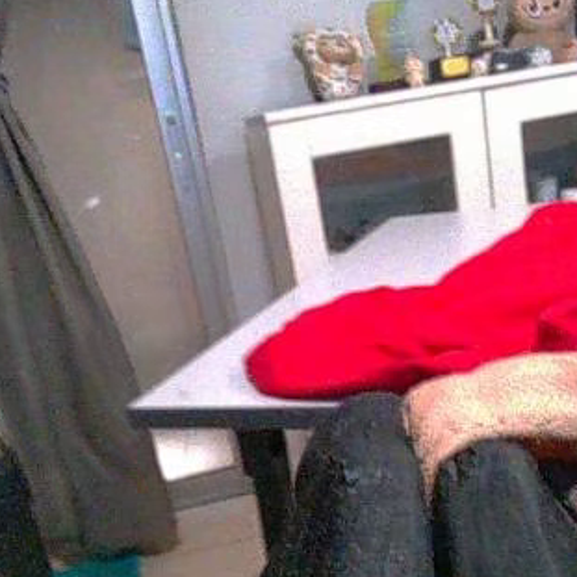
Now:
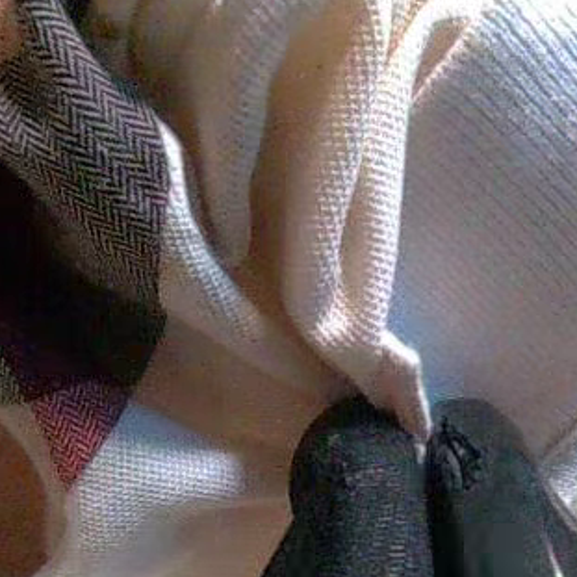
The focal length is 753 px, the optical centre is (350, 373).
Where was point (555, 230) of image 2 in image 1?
out of view
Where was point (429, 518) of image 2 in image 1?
on the gripper
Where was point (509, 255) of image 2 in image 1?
out of view
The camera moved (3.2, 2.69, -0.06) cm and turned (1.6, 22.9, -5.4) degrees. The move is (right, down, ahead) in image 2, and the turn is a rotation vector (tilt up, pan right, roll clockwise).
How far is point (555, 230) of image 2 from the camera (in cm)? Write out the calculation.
In image 1: out of view, so can't triangulate
Estimated depth ≈ 8.3 cm
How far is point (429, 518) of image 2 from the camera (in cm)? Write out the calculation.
In image 1: it moves with the camera, so can't triangulate
Estimated depth ≈ 7.1 cm
